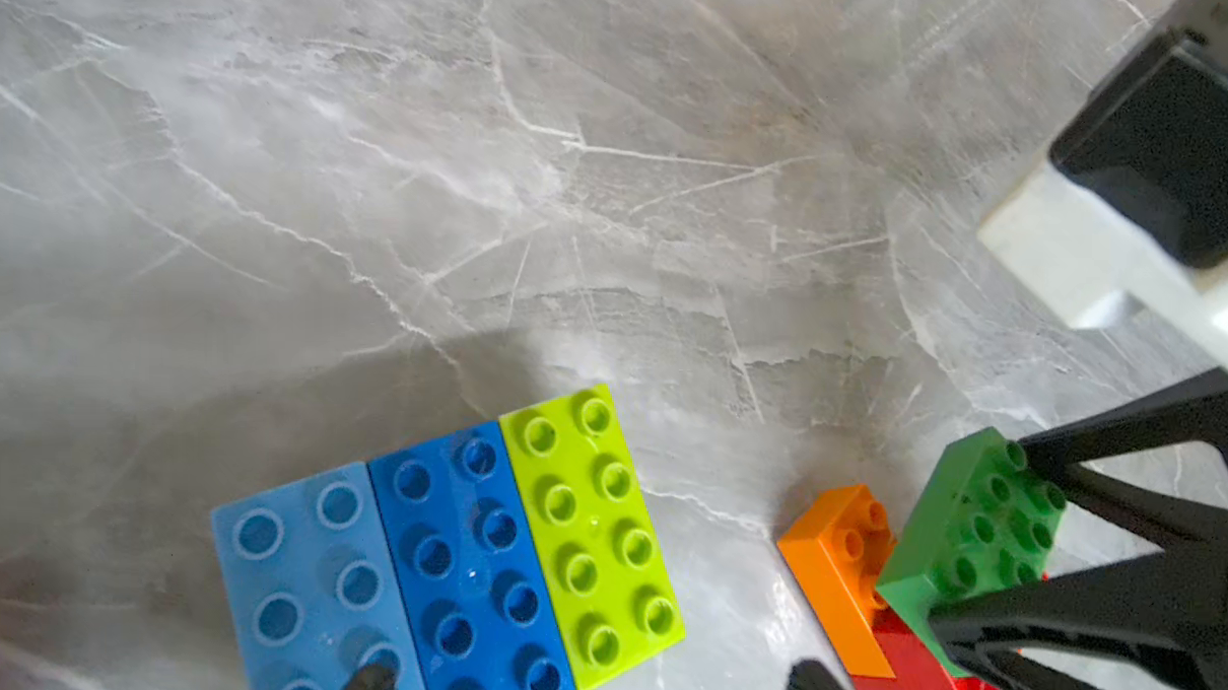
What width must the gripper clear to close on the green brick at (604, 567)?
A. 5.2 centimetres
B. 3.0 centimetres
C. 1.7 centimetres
B
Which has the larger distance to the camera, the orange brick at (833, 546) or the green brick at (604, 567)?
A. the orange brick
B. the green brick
A
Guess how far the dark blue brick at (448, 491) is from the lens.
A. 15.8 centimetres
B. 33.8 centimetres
A
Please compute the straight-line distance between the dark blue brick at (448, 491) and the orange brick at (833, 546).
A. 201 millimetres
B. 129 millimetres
B
